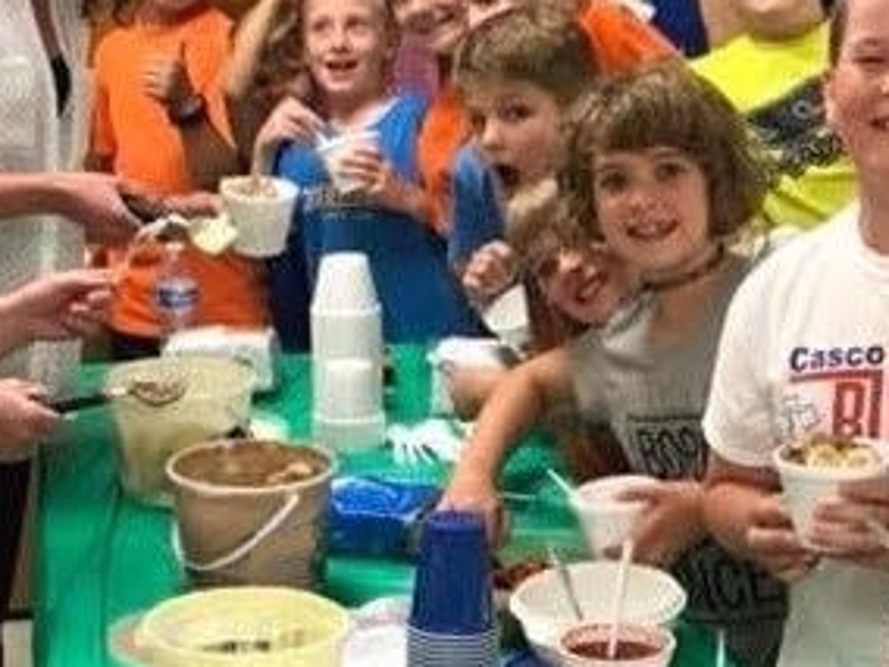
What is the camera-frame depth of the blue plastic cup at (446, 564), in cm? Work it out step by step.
Edges: (451, 509), (451, 635)
True span across the line of sight ≈ 12.2 cm
Span in the image = 635 - 509 = 126 px
Focal length ≈ 1980 px
Distance = focal length · true span / span in the image = 1980 · 12.2 / 126 = 191.7 cm
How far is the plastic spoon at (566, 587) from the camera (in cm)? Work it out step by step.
Edges: (553, 552), (582, 620)
True span across the line of sight ≈ 7.6 cm
Span in the image = √((582 - 553)² + (620 - 552)²) = 74 px
Distance = focal length · true span / span in the image = 1980 · 7.6 / 74 = 203.4 cm
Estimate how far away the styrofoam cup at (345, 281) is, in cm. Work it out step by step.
Edges: (312, 288), (377, 288)
True span across the line of sight ≈ 9.3 cm
Span in the image = 377 - 312 = 65 px
Distance = focal length · true span / span in the image = 1980 · 9.3 / 65 = 283.3 cm
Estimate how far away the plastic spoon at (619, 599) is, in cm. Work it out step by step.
Edges: (629, 539), (609, 658)
True span across the line of sight ≈ 11.8 cm
Span in the image = √((629 - 609)² + (658 - 539)²) = 121 px
Distance = focal length · true span / span in the image = 1980 · 11.8 / 121 = 193.1 cm
